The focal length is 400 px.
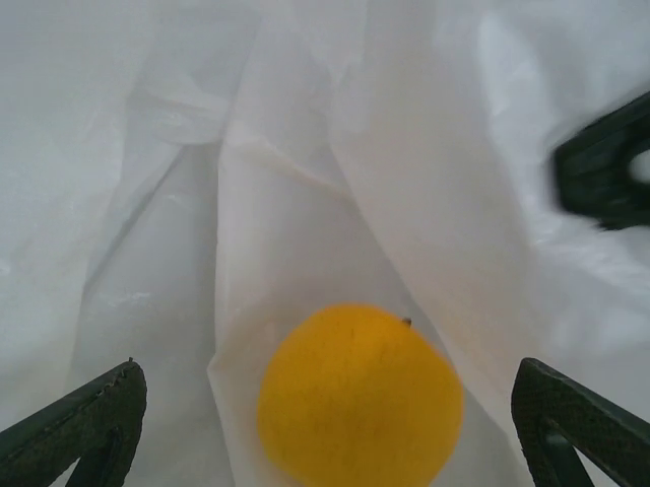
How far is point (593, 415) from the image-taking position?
67 millimetres

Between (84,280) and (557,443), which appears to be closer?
(557,443)

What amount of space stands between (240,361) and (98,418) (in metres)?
0.112

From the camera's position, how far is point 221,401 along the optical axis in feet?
0.581

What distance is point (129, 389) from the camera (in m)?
0.088

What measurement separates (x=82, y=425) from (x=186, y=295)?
0.424 feet

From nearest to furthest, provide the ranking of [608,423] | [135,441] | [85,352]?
1. [608,423]
2. [135,441]
3. [85,352]

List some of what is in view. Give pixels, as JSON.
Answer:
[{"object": "orange citrus ball", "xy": [360, 396]}]

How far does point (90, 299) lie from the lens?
18.4cm

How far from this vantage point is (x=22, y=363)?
0.161 metres

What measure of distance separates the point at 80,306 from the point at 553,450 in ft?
0.616

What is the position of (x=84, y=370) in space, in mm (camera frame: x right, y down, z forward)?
(-101, 53, 166)

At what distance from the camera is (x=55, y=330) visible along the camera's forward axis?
17.2cm

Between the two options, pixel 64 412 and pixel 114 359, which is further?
pixel 114 359

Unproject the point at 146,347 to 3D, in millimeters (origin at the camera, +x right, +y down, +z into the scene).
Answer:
(-80, 46, 180)

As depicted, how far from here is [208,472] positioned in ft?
0.529

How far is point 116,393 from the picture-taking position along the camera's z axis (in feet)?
0.273

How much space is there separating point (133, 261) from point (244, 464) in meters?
0.109
